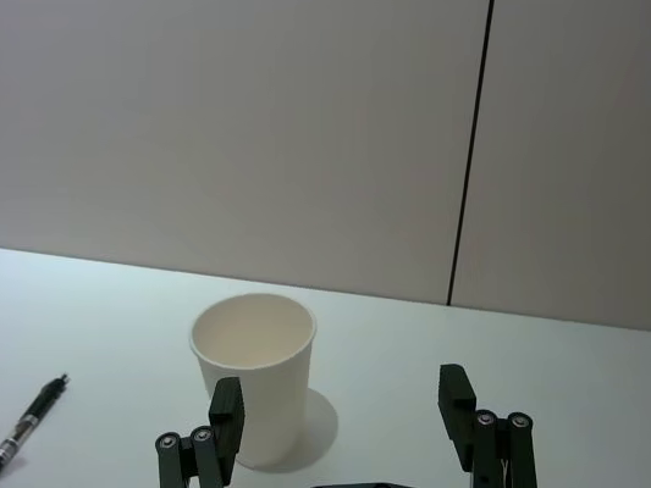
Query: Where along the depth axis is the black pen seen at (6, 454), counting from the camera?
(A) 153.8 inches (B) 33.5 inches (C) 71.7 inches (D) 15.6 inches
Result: D
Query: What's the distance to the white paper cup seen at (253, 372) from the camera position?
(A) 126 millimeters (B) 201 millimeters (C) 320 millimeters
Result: C
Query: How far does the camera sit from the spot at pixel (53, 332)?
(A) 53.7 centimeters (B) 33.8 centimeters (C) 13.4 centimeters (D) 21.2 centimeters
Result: A
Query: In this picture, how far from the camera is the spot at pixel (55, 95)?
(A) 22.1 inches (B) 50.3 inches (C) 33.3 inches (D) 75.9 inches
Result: A
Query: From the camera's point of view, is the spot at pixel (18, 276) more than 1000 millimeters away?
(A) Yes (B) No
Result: B
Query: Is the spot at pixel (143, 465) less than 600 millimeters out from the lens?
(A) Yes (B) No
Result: A
